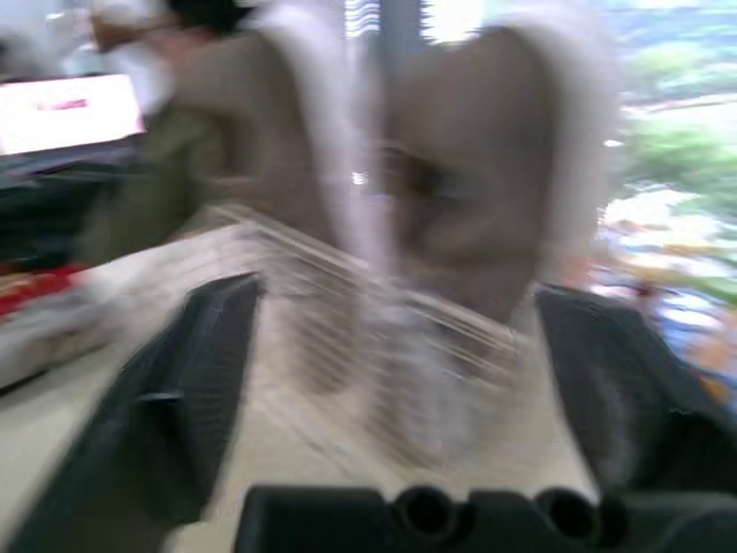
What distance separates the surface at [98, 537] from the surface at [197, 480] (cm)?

Around 1.6 centimetres, point to point.

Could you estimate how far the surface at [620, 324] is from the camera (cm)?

Depth: 7.6 centimetres.

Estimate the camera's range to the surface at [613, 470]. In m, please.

About 0.069 metres from the camera.

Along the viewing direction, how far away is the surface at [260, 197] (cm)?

About 26.1 centimetres from the camera.

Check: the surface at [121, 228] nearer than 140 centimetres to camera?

yes

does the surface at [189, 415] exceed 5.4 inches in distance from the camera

no

